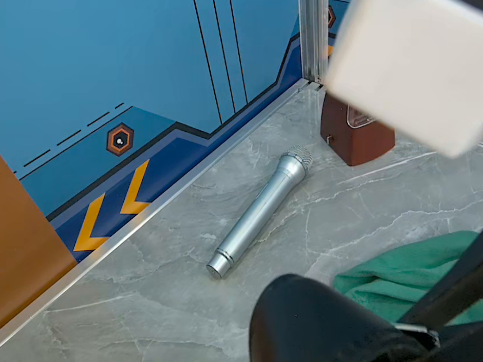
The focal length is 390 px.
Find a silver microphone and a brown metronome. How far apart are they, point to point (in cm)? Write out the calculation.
Silver microphone: pixel (295, 161), depth: about 59.3 cm
Brown metronome: pixel (360, 139), depth: about 60.8 cm
Gap across the image: about 10.9 cm
Depth gap = 60.8 - 59.3 = 1.5 cm
Straight-line distance = sqrt(gap across the image^2 + depth gap^2) = sqrt(10.9^2 + 1.5^2) = 11.0 cm
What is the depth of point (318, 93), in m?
0.791
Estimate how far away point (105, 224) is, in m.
0.595
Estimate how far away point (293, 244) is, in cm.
54.0
